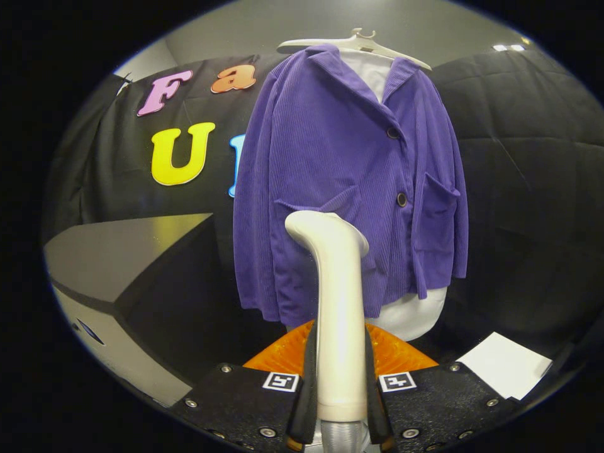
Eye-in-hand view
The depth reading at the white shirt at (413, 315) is 302 millimetres.
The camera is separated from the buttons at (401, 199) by 276 millimetres.
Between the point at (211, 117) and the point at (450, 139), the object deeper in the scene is the point at (211, 117).
